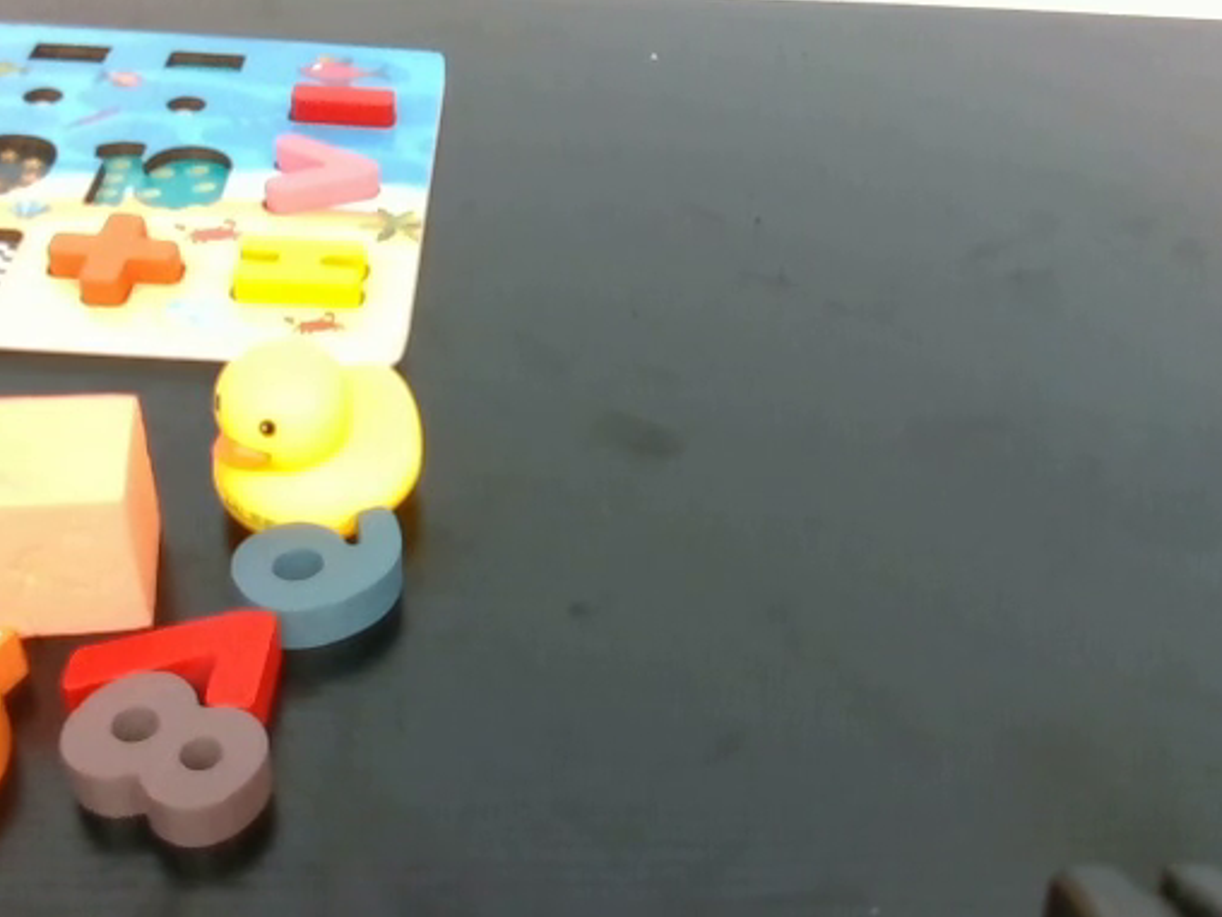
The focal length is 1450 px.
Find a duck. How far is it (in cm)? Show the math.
Position in the image: (311, 436)
Edge pixels: (220, 431), (421, 442)
Size in pixels = √((421 - 220)² + (442 - 431)²) = 201 px
Real size ≈ 4.1 cm
Depth = focal length · real size / size in pixels = 1450 · 4.1 / 201 = 29.6 cm
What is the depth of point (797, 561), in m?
0.304
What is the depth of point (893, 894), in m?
0.252
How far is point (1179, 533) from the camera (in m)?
0.319
